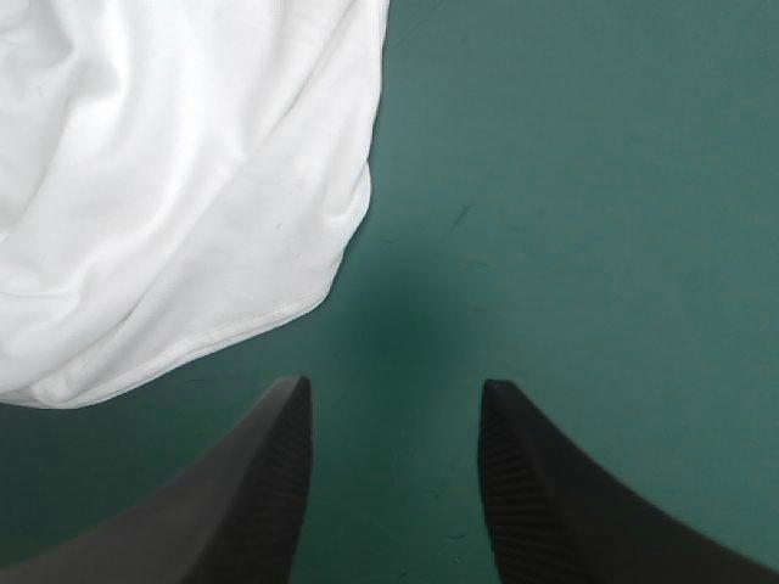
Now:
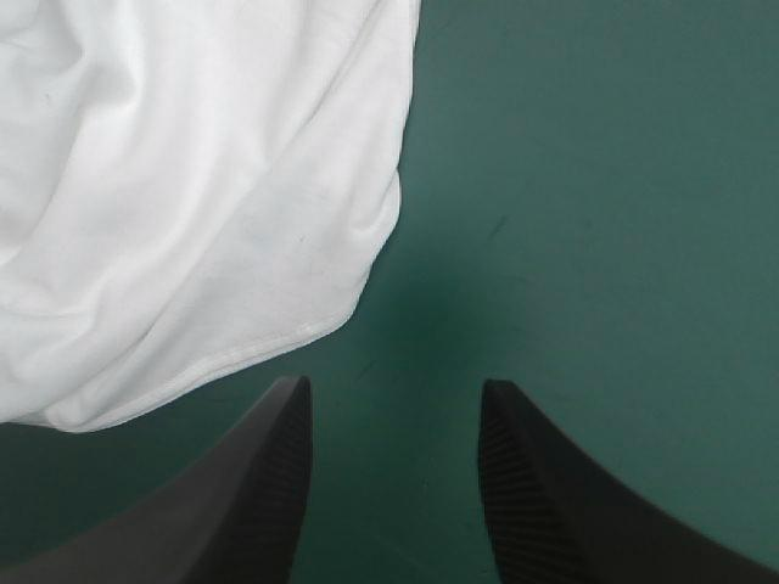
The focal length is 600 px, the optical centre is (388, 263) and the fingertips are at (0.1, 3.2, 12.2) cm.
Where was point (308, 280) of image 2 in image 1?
[285, 263]
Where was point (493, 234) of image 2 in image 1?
[456, 221]
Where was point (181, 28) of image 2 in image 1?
[165, 28]
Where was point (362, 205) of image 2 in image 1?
[335, 193]
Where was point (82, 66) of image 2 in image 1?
[71, 60]
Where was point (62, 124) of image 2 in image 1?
[52, 113]
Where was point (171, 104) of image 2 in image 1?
[154, 97]
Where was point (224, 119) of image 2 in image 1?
[205, 113]
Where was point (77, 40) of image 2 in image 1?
[67, 37]
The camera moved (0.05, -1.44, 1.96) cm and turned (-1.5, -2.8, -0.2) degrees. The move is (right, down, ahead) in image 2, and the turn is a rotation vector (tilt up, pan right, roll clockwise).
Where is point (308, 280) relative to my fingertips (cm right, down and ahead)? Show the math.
In image 1: (285, 263)
Lens distortion: small
Without the rotation = (285, 263) rotated by (1.5, 2.8, 0.2) degrees = (315, 247)
Parallax in y = 247 - 280 = -33 px
Pixels from centre = 247 - 263 = -16 px
Depth = (focal length * move down - pixels from centre * move ahead) / parallax = (600 * (-1.44) - (-16) * 1.96) / (-33) = (-864 - (-31.36)) / (-33) = -832.64 / (-33) = 25.2 cm
Right of the camera = (x - centre x) * depth / focal length = (308 - 388) * 25.2 / 600 = -3.4 cm
Down from the camera = (y - centre y) * depth / focal length = (280 - 263) * 25.2 / 600 = 0.7 cm
Offset = (right, down, depth) - fingertips = (-3.4, 0.7, 25.2) - (0.1, 3.2, 12.2) = (-3.5, -2.5, 13.0) cm
Between the fingers? no
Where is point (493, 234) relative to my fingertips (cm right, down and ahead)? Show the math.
In image 1: (456, 221)
Lens distortion: small
Without the rotation = (456, 221) rotated by (1.5, 2.8, 0.2) degrees = (486, 205)
Parallax in y = 205 - 234 = -29 px
Pixels from centre = 205 - 263 = -58 px
Depth = (focal length * move down - pixels from centre * move ahead) / parallax = (600 * (-1.44) - (-58) * 1.96) / (-29) = (-864 - (-113.68)) / (-29) = -750.32 / (-29) = 25.9 cm
Right of the camera = (x - centre x) * depth / focal length = (493 - 388) * 25.9 / 600 = 4.5 cm
Down from the camera = (y - centre y) * depth / focal length = (234 - 263) * 25.9 / 600 = -1.3 cm
Offset = (right, down, depth) - fingertips = (4.5, -1.3, 25.9) - (0.1, 3.2, 12.2) = (4.4, -4.5, 13.7) cm
Between the fingers? no
